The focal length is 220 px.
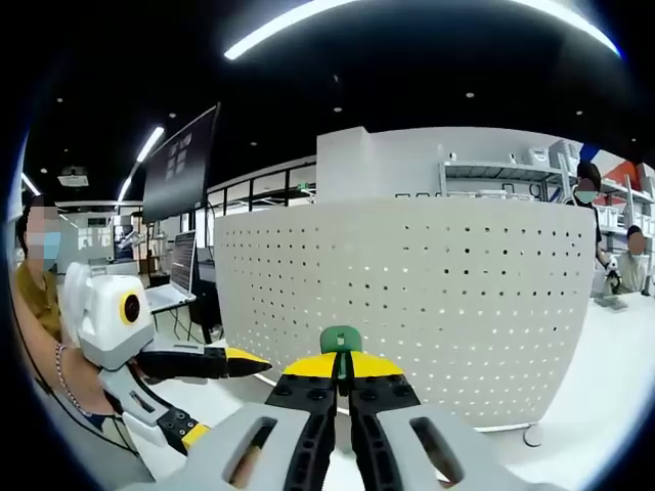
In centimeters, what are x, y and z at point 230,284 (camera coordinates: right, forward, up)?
(-23.7, 42.8, -7.3)

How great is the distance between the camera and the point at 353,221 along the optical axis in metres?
0.291

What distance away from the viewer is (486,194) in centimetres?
167.7

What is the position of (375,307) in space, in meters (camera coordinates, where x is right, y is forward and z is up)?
(0.049, 0.286, -0.076)

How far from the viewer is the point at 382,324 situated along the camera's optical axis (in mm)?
284

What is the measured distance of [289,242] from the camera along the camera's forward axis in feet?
1.125

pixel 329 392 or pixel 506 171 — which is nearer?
pixel 329 392

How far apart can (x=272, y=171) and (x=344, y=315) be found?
4.333 meters

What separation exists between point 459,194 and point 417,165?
34.50 inches

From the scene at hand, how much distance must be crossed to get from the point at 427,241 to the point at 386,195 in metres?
2.598

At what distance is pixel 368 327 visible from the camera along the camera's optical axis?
293 millimetres

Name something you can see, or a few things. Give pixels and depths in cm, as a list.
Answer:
- plate [430, 297]: 25.3 cm
- green hook [340, 340]: 12.2 cm
- dark monitor [179, 164]: 57.4 cm

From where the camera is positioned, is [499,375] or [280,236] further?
[280,236]

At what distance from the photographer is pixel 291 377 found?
2.93 inches

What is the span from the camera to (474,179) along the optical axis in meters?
2.152

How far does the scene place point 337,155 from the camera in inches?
110.46

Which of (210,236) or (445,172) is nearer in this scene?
(445,172)

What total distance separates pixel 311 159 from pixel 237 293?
11.913 feet
